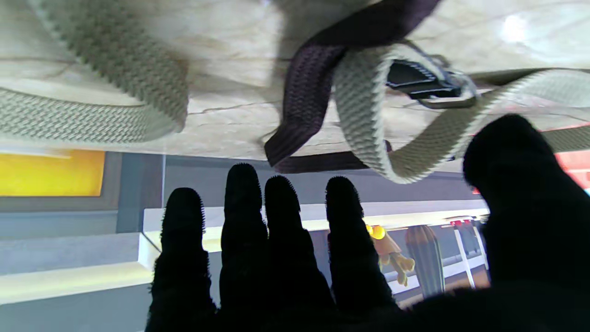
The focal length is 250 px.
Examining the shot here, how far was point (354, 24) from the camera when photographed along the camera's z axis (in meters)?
0.107

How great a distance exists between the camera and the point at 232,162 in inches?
17.64

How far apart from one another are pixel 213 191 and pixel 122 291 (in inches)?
7.00

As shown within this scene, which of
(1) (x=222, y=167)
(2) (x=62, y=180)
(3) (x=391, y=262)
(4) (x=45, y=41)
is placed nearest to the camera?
(4) (x=45, y=41)

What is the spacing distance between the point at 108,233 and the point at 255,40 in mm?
350

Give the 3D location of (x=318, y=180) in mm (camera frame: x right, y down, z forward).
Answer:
(49, 31, 529)

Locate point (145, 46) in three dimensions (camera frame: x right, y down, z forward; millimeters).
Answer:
(-66, -53, 111)

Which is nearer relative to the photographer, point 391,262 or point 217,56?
point 217,56

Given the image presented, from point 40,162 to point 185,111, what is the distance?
1.038 ft

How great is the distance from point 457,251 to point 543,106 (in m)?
0.647

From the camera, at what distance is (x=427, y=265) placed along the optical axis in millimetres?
636

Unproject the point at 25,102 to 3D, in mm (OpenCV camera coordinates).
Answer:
(-177, -42, 162)

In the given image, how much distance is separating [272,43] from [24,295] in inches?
15.47

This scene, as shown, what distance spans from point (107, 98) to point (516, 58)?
26.4cm

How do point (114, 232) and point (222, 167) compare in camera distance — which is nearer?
point (114, 232)

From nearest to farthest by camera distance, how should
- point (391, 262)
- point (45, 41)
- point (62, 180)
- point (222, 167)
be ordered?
point (45, 41) < point (62, 180) < point (222, 167) < point (391, 262)

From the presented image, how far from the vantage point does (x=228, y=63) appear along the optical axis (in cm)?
13.8

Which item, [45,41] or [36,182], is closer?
[45,41]

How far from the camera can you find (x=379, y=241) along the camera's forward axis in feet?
1.863

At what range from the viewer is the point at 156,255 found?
35.5 cm

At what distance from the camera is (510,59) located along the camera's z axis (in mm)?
141

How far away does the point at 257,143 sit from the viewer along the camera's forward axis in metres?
0.336

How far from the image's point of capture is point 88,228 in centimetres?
32.6
